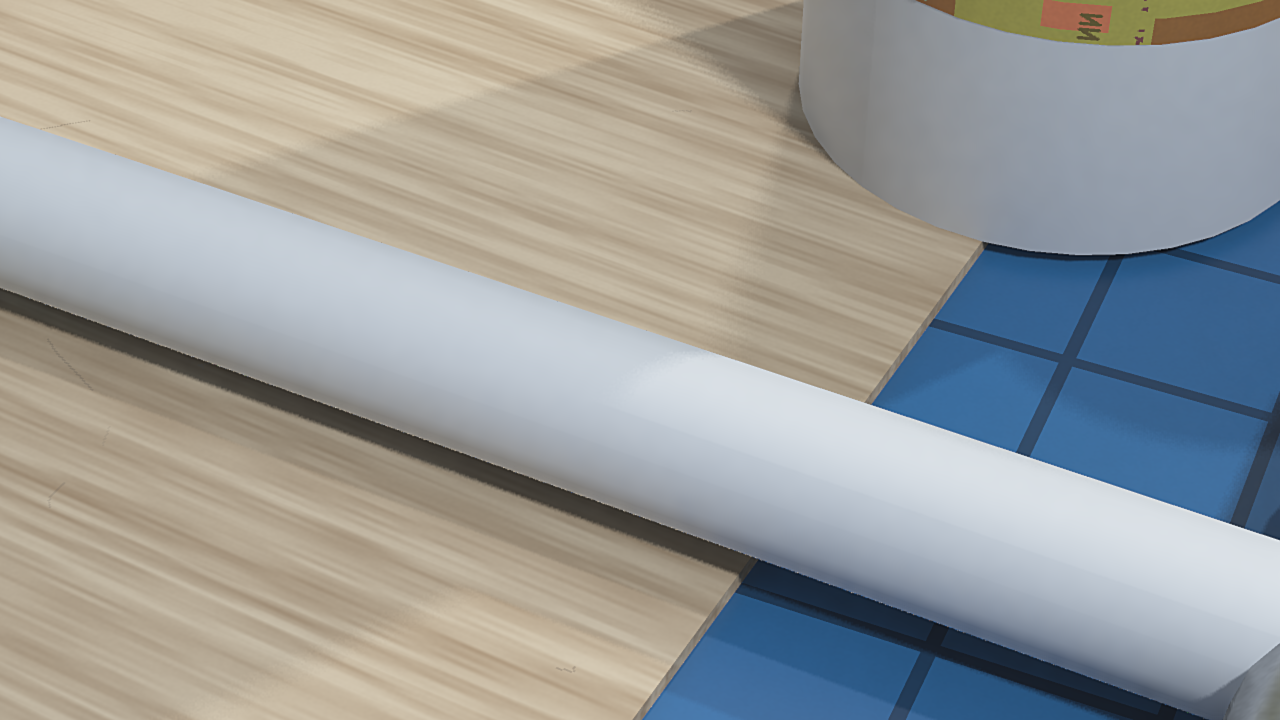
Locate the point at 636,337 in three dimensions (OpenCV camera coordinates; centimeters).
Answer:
(0.0, -0.3, 36.3)

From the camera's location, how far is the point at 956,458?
0.345 m

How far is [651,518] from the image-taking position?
361mm

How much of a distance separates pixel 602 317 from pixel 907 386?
0.055 metres

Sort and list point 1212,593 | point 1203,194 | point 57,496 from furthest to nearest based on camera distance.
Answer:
point 1203,194
point 57,496
point 1212,593

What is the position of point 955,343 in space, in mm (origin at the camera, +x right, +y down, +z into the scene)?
(48, -3, 405)

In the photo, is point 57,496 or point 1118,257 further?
point 1118,257

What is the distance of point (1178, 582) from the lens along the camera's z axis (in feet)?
1.085

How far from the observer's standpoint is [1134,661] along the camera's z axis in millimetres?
334

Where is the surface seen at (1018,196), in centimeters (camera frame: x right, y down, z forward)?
(5.9, -2.5, 41.2)

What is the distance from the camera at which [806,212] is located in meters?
0.425

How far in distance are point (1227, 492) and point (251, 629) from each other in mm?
141

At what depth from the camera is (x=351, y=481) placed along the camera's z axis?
377 millimetres

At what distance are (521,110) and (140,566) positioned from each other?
118 millimetres

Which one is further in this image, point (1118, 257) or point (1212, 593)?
point (1118, 257)

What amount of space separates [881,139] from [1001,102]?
2.6cm

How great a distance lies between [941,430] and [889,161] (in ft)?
0.265

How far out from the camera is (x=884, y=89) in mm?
414

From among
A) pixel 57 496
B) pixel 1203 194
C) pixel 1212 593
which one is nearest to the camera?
pixel 1212 593

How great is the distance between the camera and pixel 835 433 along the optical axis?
34.8cm

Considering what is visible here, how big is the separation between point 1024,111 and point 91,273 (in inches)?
5.57

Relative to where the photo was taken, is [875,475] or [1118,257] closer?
[875,475]

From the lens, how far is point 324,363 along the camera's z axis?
37.2 centimetres
